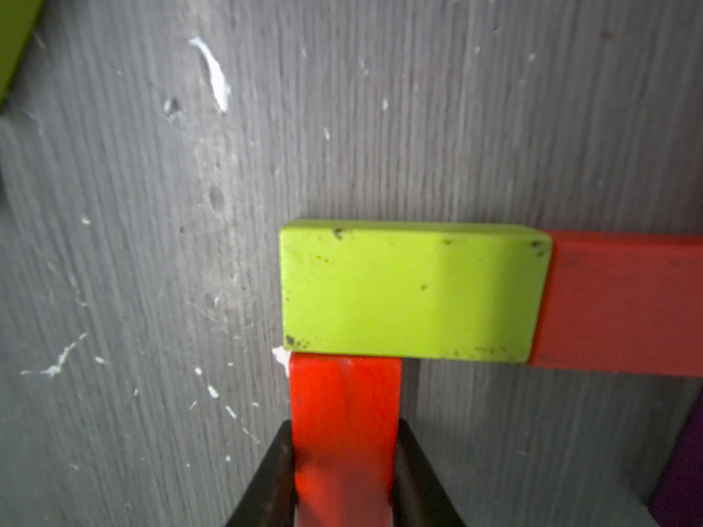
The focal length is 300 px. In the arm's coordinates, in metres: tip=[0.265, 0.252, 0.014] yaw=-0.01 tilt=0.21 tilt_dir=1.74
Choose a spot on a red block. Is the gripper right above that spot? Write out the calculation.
Red block: pixel (344, 390)
Where the gripper would land: (349, 434)
Offset right in the image ~ -0.001 m
Offset up in the image ~ 0.027 m
Image right, in the arm's axes = (cos(yaw), sin(yaw)) = (cos(-0.01), sin(-0.01)) = (1.000, -0.010)
Image up, in the arm's axes = (-sin(yaw), cos(yaw)) = (0.010, 1.000)
Move = offset right * image right + offset up * image up = -0.001 * (1.000, -0.010) + 0.027 * (0.010, 1.000) = (-0.001, 0.027) m
Goal = tip + move = (0.265, 0.252) + (-0.001, 0.027) = (0.264, 0.279) m
Length of the move = sqrt((-0.001)**2 + 0.027**2) = 0.027 m
Lined up (within 0.02 m)? 0.027 >= 0.02, so no
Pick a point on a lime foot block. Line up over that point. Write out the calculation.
Lime foot block: pixel (396, 290)
Where the gripper would land: (349, 434)
Offset right in the image ~ 0.010 m
Offset up in the image ~ 0.052 m
Image right, in the arm's axes = (cos(yaw), sin(yaw)) = (cos(-0.01), sin(-0.01)) = (1.000, -0.010)
Image up, in the arm's axes = (-sin(yaw), cos(yaw)) = (0.010, 1.000)
Move = offset right * image right + offset up * image up = 0.010 * (1.000, -0.010) + 0.052 * (0.010, 1.000) = (0.011, 0.052) m
Goal = tip + move = (0.265, 0.252) + (0.011, 0.052) = (0.276, 0.304) m
Length of the move = sqrt(0.011**2 + 0.052**2) = 0.053 m
Already lined up (within 0.02 m)? 0.053 >= 0.02, so no
